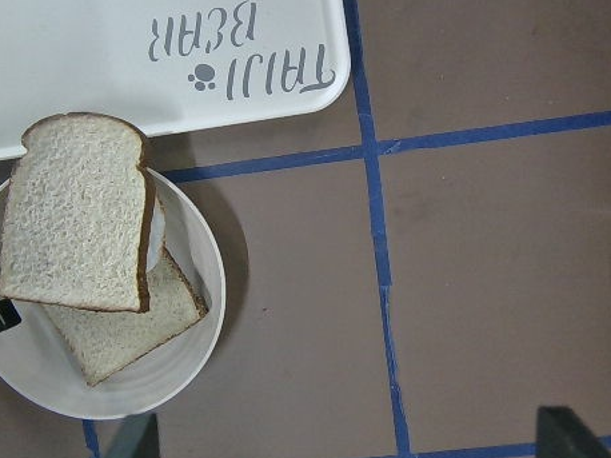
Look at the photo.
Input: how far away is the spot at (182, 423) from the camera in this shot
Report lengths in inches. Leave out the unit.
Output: 19.5
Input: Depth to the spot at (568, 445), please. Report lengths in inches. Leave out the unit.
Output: 5.1
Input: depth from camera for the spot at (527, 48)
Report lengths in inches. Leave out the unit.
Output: 17.1
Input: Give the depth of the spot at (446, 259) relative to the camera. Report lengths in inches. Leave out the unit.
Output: 18.1
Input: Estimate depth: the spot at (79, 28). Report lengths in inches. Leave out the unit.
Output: 17.8
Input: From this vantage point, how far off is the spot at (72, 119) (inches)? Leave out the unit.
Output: 16.8
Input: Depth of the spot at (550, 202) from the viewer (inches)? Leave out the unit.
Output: 17.7
